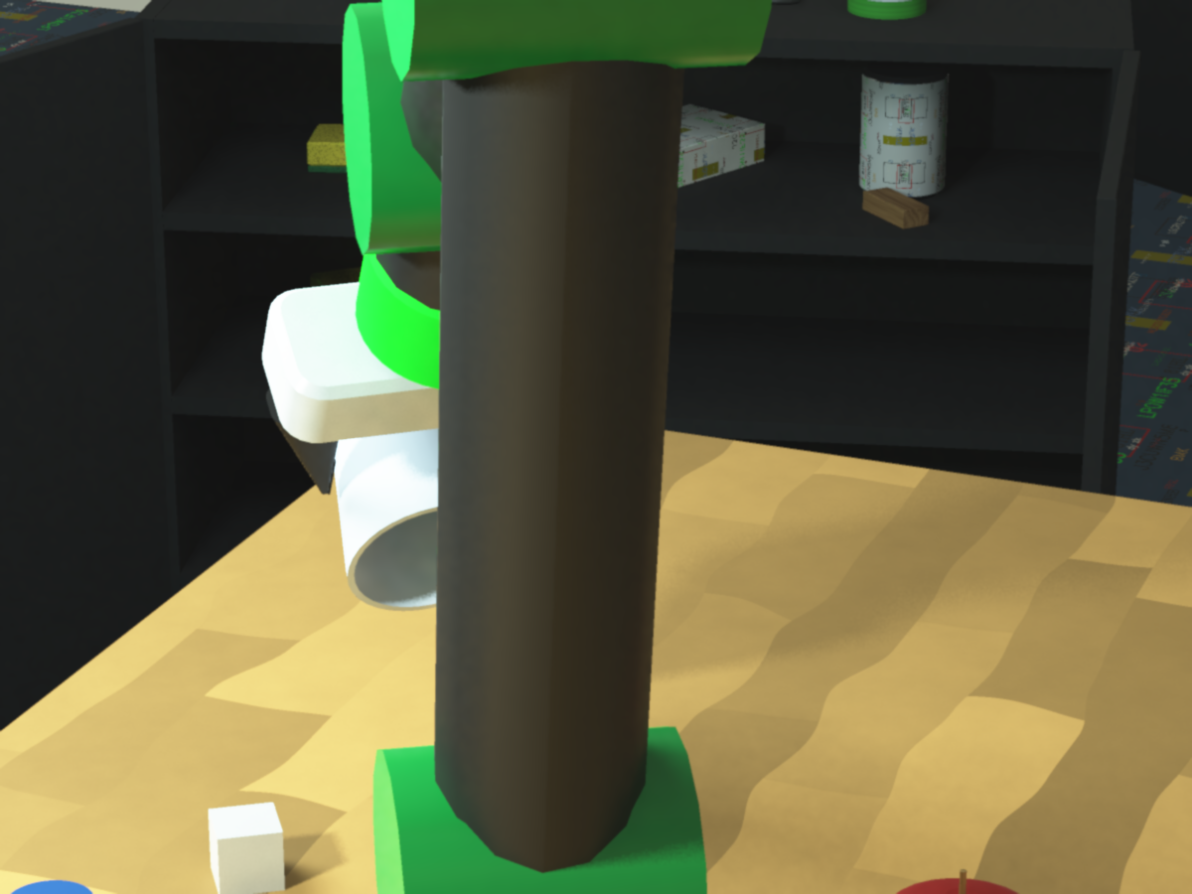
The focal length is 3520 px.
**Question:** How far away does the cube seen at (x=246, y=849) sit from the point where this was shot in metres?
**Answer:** Roughly 1.42 m from the viewpoint.

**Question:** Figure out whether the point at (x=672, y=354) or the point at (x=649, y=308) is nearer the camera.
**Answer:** Closer: the point at (x=649, y=308)

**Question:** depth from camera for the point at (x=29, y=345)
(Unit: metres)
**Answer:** Somewhere near 2.94 m.

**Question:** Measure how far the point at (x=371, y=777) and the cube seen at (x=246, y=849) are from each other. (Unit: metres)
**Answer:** About 0.11 m apart.

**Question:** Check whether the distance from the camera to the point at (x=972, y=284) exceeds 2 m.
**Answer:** Yes.

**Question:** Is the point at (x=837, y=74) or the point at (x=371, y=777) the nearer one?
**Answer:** Pretty sure it's the point at (x=371, y=777).

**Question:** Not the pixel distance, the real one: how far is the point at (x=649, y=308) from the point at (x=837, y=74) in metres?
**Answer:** Best guess: 2.17 m.

